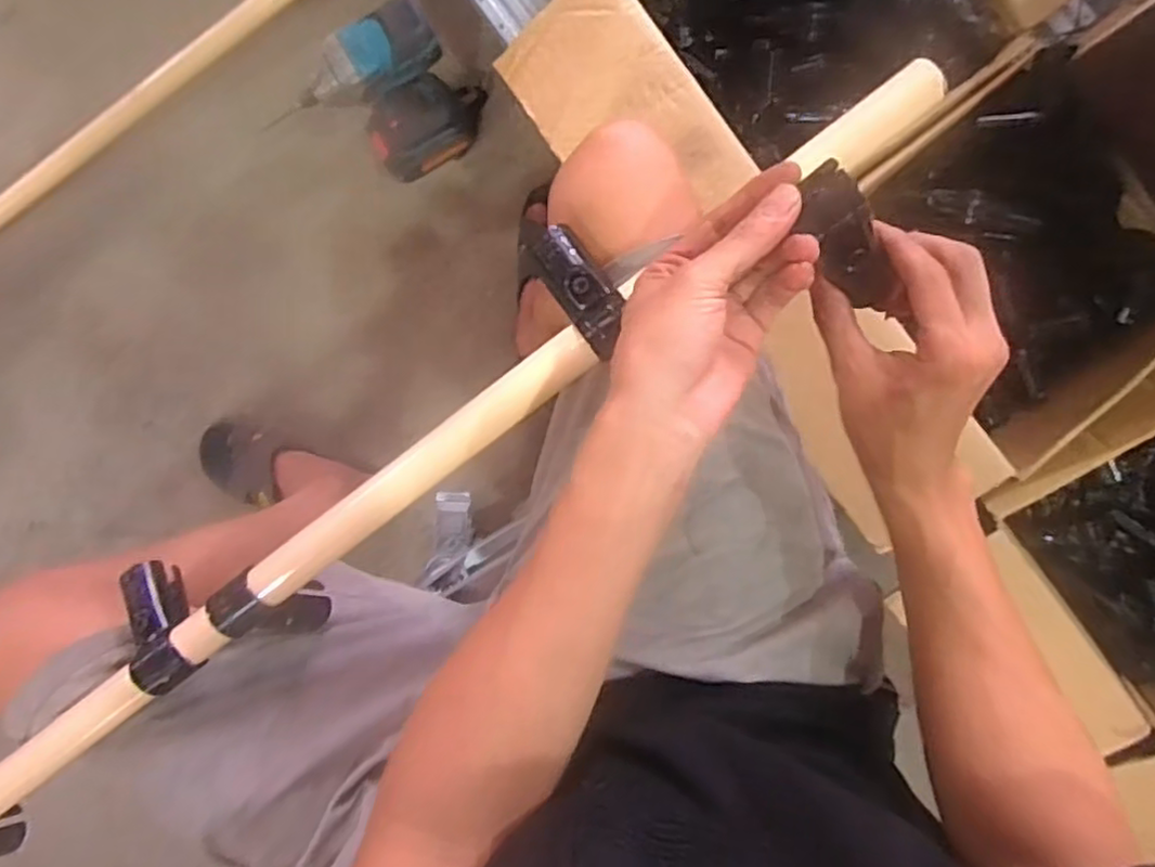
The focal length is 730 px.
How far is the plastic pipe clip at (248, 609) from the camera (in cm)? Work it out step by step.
Edge pixels: (213, 594), (323, 627)
Real span ≈ 7.5 cm
Span in the image = √((323 − 213)² + (627 − 594)²) = 115 px
Depth = focal length × real span / span in the image = 730 × 7.5 / 115 = 47.6 cm
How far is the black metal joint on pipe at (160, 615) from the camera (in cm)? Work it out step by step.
Edge pixels: (140, 563), (169, 691)
Real span ≈ 8.5 cm
Span in the image = √((169 − 140)² + (691 − 563)²) = 131 px
Depth = focal length × real span / span in the image = 730 × 8.5 / 131 = 47.4 cm
